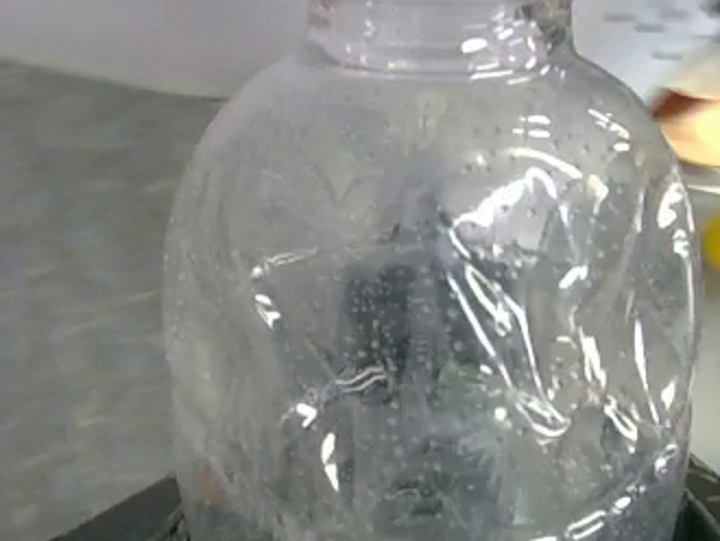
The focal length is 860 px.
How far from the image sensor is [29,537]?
1.549 feet

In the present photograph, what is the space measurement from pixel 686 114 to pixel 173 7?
1.726ft

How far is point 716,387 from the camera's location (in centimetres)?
70.5

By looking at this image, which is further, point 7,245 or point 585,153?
point 7,245

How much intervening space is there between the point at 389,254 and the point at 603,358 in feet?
0.07

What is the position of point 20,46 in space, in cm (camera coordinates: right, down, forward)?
(-25.9, -17.1, 69.7)

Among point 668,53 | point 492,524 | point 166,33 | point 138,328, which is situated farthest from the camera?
point 166,33

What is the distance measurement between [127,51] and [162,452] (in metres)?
0.36

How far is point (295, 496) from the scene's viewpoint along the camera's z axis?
7.0cm

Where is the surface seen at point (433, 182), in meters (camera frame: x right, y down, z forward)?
(0.006, -0.007, 0.068)

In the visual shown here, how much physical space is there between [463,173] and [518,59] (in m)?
0.01

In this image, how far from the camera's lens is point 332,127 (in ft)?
0.23

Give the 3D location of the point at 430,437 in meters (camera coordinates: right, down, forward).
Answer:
(0.006, 0.013, 0.067)

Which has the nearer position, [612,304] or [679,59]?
[612,304]

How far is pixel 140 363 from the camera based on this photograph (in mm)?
558

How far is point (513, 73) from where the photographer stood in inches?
2.80

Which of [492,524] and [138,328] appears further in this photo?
[138,328]

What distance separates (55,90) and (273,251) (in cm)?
66.3

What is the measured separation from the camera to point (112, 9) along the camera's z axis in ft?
2.35

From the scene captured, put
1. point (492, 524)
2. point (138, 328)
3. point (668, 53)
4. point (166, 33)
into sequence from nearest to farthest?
point (492, 524), point (668, 53), point (138, 328), point (166, 33)

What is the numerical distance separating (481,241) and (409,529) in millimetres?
24

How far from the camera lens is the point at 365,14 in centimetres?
7.0

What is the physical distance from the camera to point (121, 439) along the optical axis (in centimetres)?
52.2
